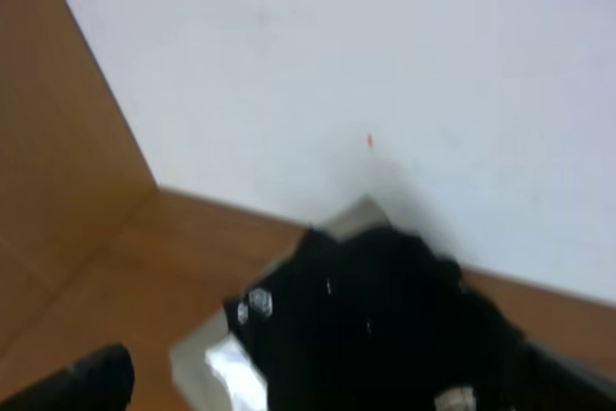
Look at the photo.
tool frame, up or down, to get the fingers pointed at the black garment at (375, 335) Down
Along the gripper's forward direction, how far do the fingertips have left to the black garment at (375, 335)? 169 millimeters
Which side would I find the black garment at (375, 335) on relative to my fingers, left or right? Right
